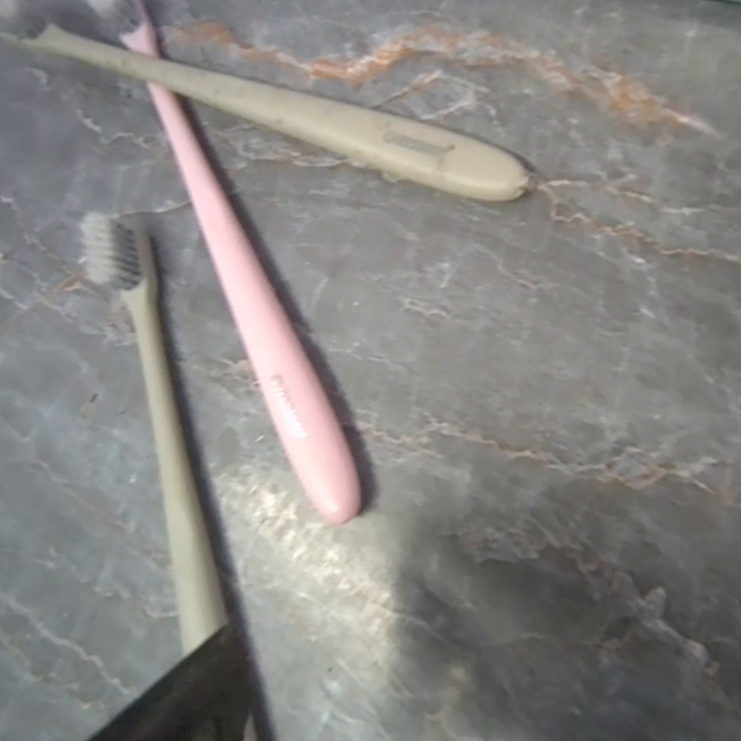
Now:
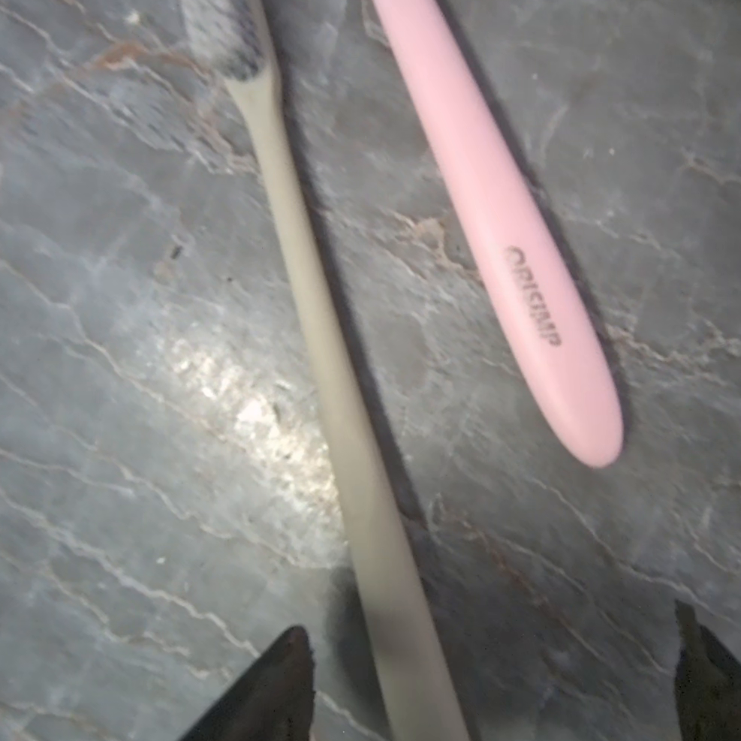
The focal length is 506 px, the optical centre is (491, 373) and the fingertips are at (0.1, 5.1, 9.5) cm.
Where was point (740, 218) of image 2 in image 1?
[442, 338]
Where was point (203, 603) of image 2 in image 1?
[91, 648]
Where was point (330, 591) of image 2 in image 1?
[172, 634]
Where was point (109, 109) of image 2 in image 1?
[64, 313]
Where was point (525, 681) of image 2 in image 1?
[308, 707]
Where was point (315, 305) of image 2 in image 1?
[169, 424]
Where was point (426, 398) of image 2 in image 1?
[239, 483]
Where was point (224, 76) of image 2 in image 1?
[117, 290]
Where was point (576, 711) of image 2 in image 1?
[346, 733]
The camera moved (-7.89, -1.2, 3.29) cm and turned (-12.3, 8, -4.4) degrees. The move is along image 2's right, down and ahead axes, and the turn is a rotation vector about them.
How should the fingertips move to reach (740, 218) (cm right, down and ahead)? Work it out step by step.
Match in image 1: (442, 338)
Lens distortion: small
With the camera's turn undone = (442, 338) rotated by (12.3, -8, 4.4) degrees = (373, 216)
Disparity in x = 373 - 740 = -367 px
Pixels from centre = 373 - 491 = -118 px
Depth = (focal length * move right - pixels from centre * move ahead) / disparity = (506 * (-7.89) - (-118) * 3.29) / (-367) = (-3992.34 - (-388.22)) / (-367) = -3604.12 / (-367) = 9.8 cm
Right of the camera: about 4.8 cm
Down from the camera: about -2.8 cm
Offset = (right, down, depth) - fingertips = (4.8, -2.8, 9.8) - (0.1, 5.1, 9.5) = (4.7, -7.9, 0.3) cm
If I closed now, would that point be between the fingertips? no
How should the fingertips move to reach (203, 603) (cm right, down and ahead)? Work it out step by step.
Match in image 1: (91, 648)
Lens distortion: small
With the camera's turn undone = (91, 648) rotated by (12.3, -8, 4.4) degrees = (-13, 511)
Disparity in x = -13 - 203 = -216 px
Pixels from centre = -13 - 491 = -504 px
Depth = (focal length * move right - pixels from centre * move ahead) / disparity = (506 * (-7.89) - (-504) * 3.29) / (-216) = (-3992.34 - (-1658.16)) / (-216) = -2334.18 / (-216) = 10.8 cm
Right of the camera: about -6.2 cm
Down from the camera: about 4.6 cm
Offset = (right, down, depth) - fingertips = (-6.2, 4.6, 10.8) - (0.1, 5.1, 9.5) = (-6.3, -0.5, 1.3) cm
If I closed now, would that point be between the fingertips? no
